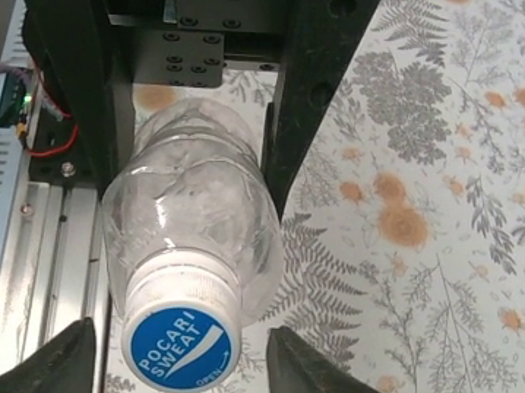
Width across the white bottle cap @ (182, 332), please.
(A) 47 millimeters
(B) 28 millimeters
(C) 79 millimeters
B
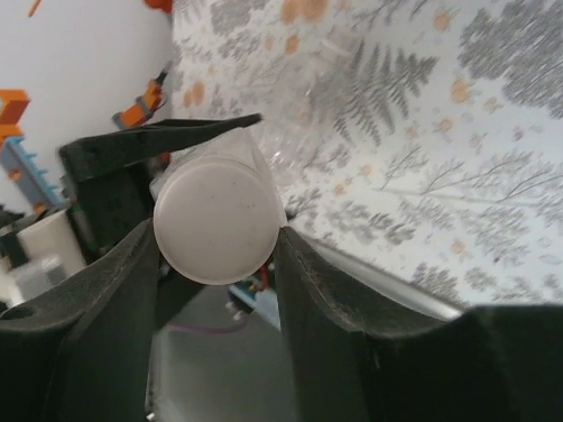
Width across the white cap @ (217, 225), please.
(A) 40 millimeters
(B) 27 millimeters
A
